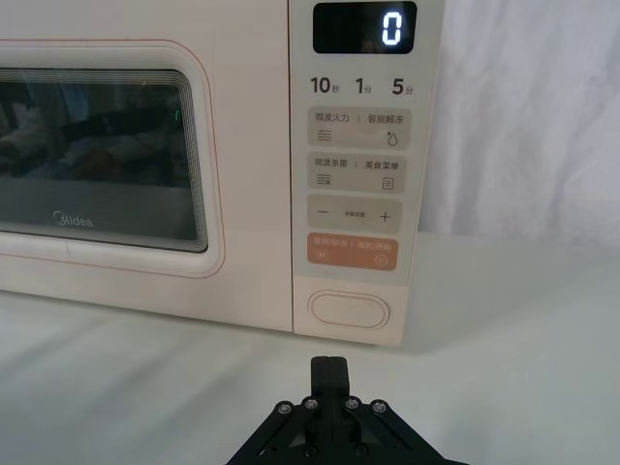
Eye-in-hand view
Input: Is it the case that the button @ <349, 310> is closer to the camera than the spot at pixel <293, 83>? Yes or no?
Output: no
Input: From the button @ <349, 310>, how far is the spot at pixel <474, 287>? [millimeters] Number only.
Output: 172
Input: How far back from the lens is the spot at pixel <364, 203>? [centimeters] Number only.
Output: 23.4
